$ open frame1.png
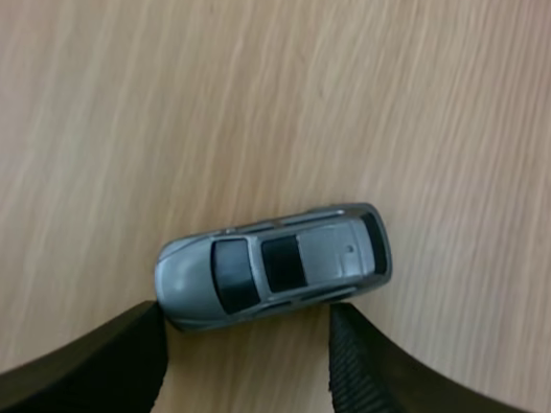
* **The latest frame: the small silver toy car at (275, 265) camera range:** 10.7 centimetres
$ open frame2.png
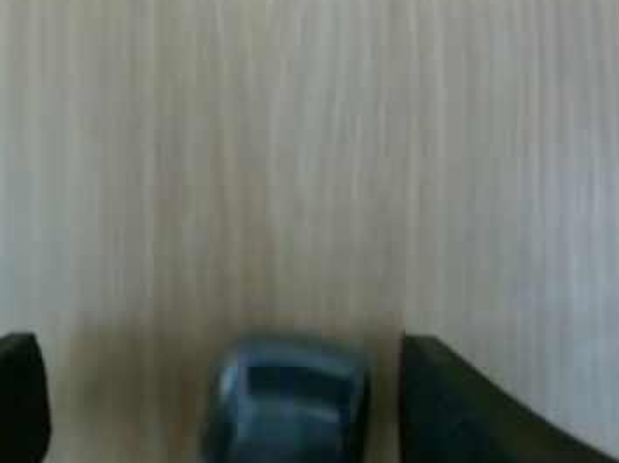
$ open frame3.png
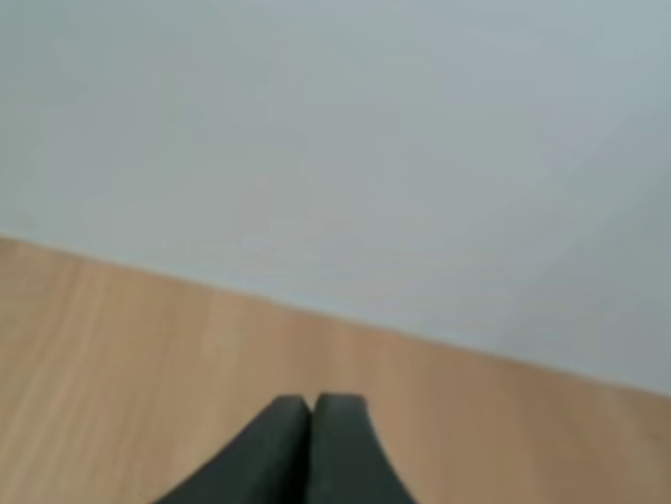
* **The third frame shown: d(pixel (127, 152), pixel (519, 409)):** 30.6 centimetres
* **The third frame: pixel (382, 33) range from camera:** 45.8 centimetres
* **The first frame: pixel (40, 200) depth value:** 11.7 centimetres
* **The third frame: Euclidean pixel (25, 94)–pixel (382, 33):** 21.2 centimetres
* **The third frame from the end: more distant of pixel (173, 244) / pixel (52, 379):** Pixel (173, 244)
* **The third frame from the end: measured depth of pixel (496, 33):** 12.3 centimetres
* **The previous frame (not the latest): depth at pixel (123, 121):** 13.3 centimetres
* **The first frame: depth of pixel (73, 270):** 11.8 centimetres
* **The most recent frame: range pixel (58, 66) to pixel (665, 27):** 36.3 centimetres
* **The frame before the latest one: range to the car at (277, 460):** 11.4 centimetres
